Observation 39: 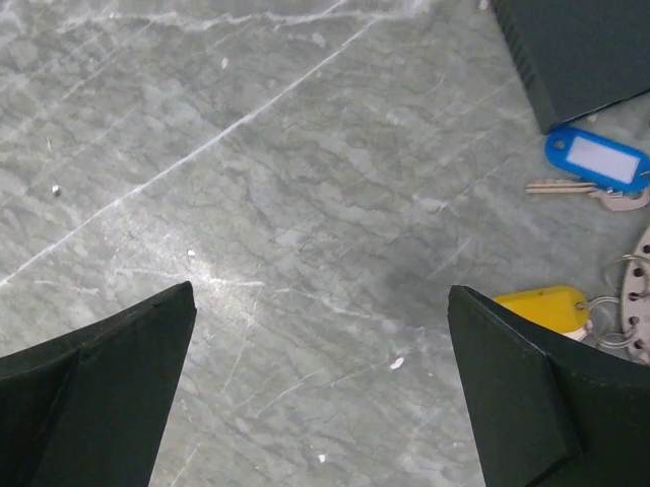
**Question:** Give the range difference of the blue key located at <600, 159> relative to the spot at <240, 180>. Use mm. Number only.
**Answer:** -46

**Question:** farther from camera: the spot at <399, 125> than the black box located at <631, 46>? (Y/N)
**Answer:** Y

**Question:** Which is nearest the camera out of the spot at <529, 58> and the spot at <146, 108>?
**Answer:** spot at <529, 58>

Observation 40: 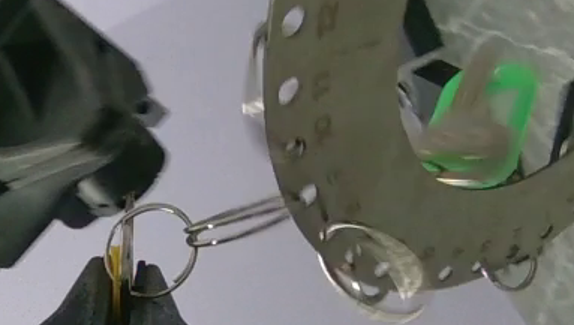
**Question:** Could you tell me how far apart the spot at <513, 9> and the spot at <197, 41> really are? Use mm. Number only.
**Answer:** 536

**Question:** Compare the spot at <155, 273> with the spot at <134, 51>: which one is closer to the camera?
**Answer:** spot at <155, 273>

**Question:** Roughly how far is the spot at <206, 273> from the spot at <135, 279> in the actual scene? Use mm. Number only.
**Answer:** 648

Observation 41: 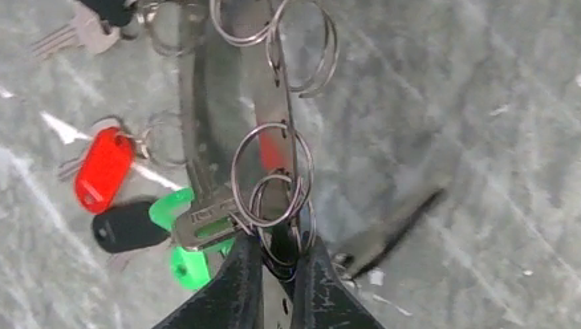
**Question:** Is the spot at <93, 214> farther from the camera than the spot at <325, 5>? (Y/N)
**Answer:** Y

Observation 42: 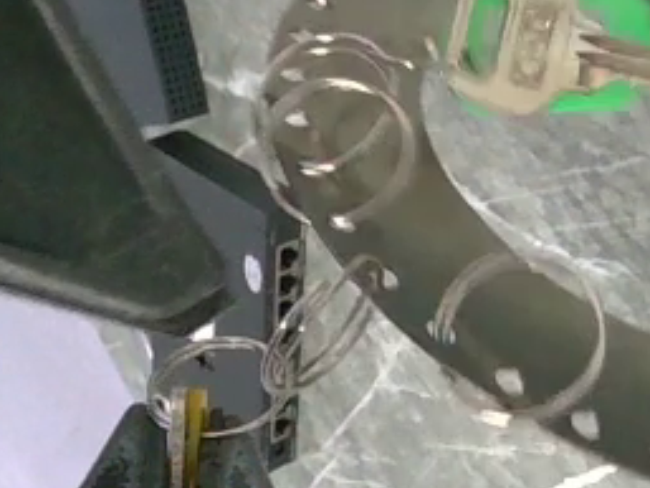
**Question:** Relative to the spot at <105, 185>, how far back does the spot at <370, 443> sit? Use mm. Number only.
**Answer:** 377

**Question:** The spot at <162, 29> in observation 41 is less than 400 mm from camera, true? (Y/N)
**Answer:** Y

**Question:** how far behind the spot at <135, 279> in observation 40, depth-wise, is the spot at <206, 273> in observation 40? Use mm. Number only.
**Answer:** 635

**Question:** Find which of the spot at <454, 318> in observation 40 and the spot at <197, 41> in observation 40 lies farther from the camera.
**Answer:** spot at <197, 41> in observation 40

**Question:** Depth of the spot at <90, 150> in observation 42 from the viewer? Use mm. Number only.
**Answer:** 158

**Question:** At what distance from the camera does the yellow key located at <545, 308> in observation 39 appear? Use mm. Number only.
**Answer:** 207

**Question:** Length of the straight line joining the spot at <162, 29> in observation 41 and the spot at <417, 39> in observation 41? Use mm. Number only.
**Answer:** 106

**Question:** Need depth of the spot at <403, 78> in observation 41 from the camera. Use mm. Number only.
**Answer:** 208

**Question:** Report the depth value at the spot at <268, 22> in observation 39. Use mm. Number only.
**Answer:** 239

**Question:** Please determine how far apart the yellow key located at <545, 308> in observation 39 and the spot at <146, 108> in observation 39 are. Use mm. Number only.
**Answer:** 241

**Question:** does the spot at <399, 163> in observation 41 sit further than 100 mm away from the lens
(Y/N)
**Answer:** Y

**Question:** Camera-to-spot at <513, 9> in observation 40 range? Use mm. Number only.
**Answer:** 453

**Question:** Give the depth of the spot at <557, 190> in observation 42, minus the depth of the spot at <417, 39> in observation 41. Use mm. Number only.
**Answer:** 197

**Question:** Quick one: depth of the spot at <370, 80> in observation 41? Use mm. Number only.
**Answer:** 213

